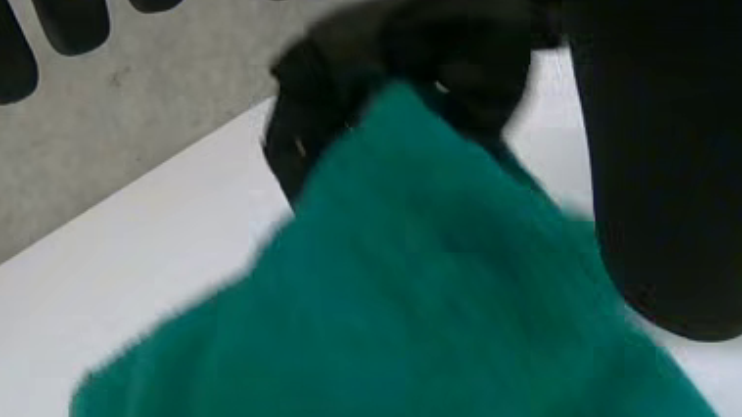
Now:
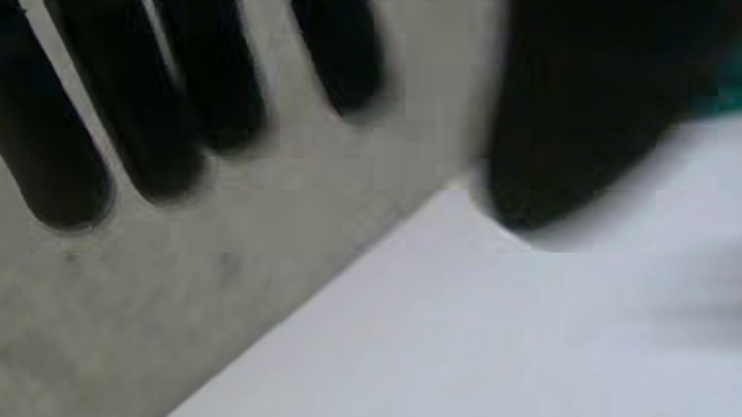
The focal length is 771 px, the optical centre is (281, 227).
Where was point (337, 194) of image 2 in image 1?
[88, 140]
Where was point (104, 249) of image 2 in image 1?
out of view
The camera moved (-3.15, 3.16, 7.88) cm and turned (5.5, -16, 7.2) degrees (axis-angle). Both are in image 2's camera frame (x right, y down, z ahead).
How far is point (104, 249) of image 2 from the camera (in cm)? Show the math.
In image 1: out of view, so can't triangulate
Estimated depth: about 62.7 cm
